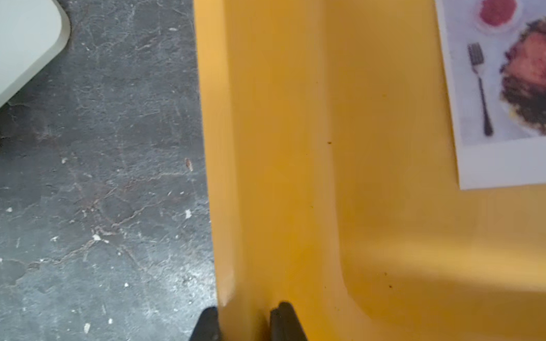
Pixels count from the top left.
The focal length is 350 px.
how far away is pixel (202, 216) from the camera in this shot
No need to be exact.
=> 0.19m
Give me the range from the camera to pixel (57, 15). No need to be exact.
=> 0.19m
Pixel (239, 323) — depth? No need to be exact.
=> 0.08m
